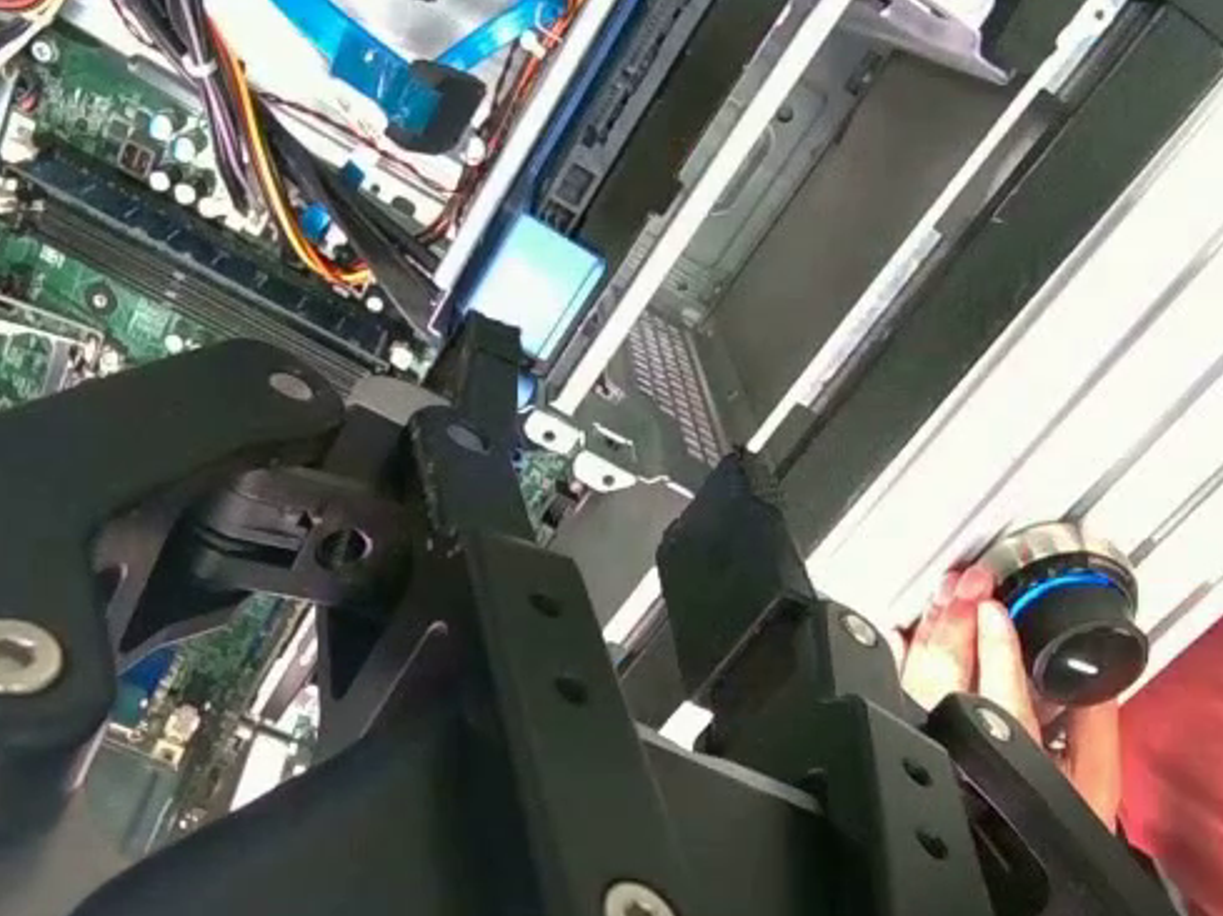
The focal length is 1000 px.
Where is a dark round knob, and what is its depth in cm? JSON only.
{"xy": [1066, 586], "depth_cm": 41.1}
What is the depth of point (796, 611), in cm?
12.4
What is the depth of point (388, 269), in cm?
29.5
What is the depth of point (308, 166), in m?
0.292
